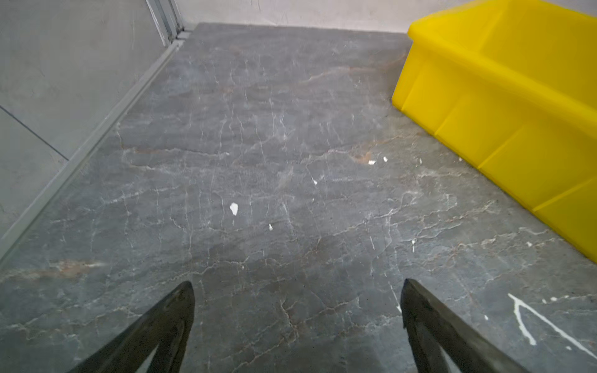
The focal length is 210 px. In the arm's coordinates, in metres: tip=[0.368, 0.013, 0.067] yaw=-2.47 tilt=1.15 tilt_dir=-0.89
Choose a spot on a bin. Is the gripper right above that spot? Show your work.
Bin: pixel (496, 87)
Going straight down, the gripper lands at: (297, 318)
Gap right in the image ≈ 0.150 m
Gap up in the image ≈ 0.127 m
Image right, in the arm's axes = (cos(yaw), sin(yaw)) = (cos(-2.47), sin(-2.47)) = (-0.783, -0.622)
Image up, in the arm's axes = (-sin(yaw), cos(yaw)) = (0.622, -0.783)
Move = gap right × image right + gap up × image up = 0.150 × (-0.783, -0.622) + 0.127 × (0.622, -0.783) = (-0.038, -0.193) m
New position = tip + move = (0.368, 0.013) + (-0.038, -0.193) = (0.330, -0.180) m
Distance to move = √((-0.038)² + (-0.193)²) = 0.197 m
Lined up (within 0.02 m)? 0.197 ≥ 0.02, so no
